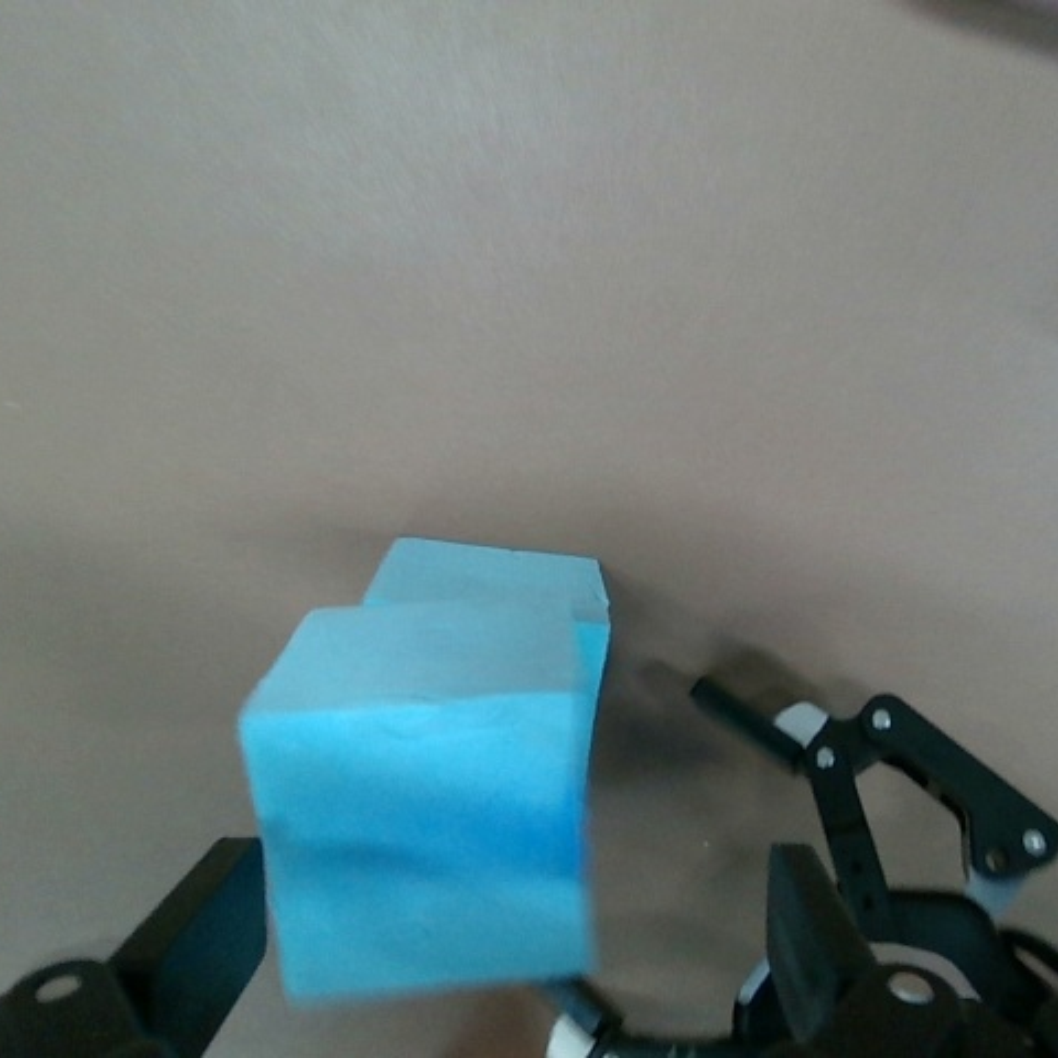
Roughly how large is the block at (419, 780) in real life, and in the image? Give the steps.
Real size: about 8.1 cm
Edges: (402, 604), (440, 988)
Size in pixels = sqrt((440 - 402)^2 + (988 - 604)^2) = 386 px
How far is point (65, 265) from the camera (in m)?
0.237
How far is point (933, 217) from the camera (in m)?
0.243
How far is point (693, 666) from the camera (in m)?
0.277
